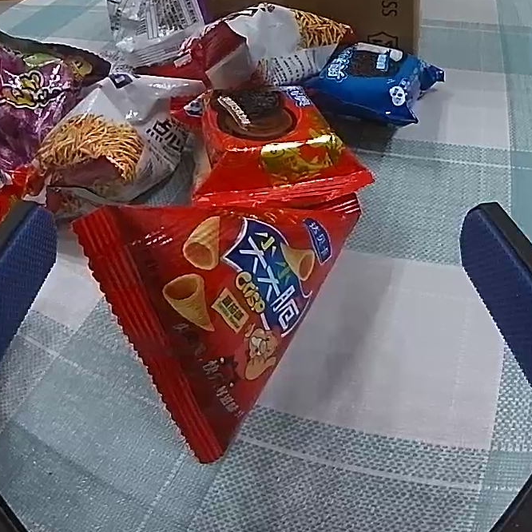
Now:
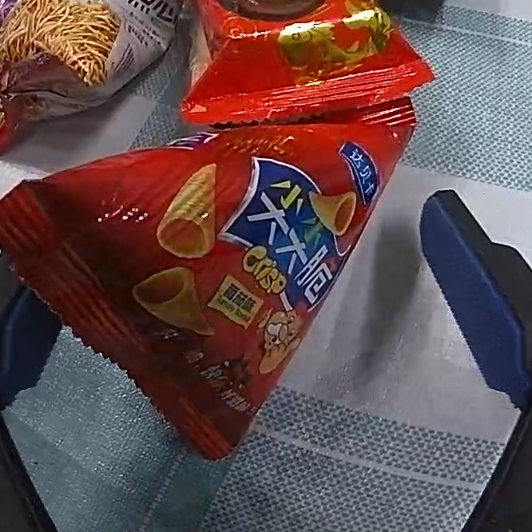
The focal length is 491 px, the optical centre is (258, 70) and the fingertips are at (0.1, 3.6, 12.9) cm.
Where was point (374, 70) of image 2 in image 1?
[329, 178]
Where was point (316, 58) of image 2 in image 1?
[288, 168]
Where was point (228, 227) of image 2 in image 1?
[227, 254]
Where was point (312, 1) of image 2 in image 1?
[286, 129]
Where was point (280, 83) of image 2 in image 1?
[262, 185]
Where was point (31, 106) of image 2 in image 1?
[66, 204]
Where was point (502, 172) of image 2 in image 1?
[434, 253]
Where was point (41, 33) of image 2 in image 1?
[86, 143]
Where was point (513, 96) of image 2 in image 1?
[444, 200]
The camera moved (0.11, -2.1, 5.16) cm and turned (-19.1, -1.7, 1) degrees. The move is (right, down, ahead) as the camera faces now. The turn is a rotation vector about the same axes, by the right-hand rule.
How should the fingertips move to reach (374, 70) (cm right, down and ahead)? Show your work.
Same point in image 1: (329, 178)
Lens distortion: small
With the camera's turn undone = (329, 178) rotated by (19.1, 1.7, -1) degrees = (343, 11)
Parallax in y = 11 - 70 = -59 px
Pixels from centre = 11 - 70 = -59 px
Depth = (focal length * move down - pixels from centre * move ahead) / parallax = (491 * (-2.1) - (-59) * 5.16) / (-59) = (-1031.1 - (-304.44)) / (-59) = -726.66 / (-59) = 12.3 cm
Right of the camera = (x - centre x) * depth / focal length = (374 - 258) * 12.3 / 491 = 2.9 cm
Down from the camera = (y - centre y) * depth / focal length = (70 - 70) * 12.3 / 491 = 0.0 cm
Offset = (right, down, depth) - fingertips = (2.9, 0.0, 12.3) - (0.1, 3.6, 12.9) = (2.8, -3.6, -0.6) cm
Between the fingers? no
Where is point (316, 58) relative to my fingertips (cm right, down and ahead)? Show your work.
Same point in image 1: (288, 168)
Lens distortion: small
With the camera's turn undone = (288, 168) rotated by (19.1, 1.7, -1) degrees = (303, 2)
Parallax in y = 2 - 58 = -56 px
Pixels from centre = 2 - 70 = -68 px
Depth = (focal length * move down - pixels from centre * move ahead) / parallax = (491 * (-2.1) - (-68) * 5.16) / (-56) = (-1031.1 - (-350.88)) / (-56) = -680.22 / (-56) = 12.1 cm
Right of the camera = (x - centre x) * depth / focal length = (316 - 258) * 12.1 / 491 = 1.4 cm
Down from the camera = (y - centre y) * depth / focal length = (58 - 70) * 12.1 / 491 = -0.3 cm
Offset = (right, down, depth) - fingertips = (1.4, -0.3, 12.1) - (0.1, 3.6, 12.9) = (1.3, -3.9, -0.8) cm
Between the fingers? no
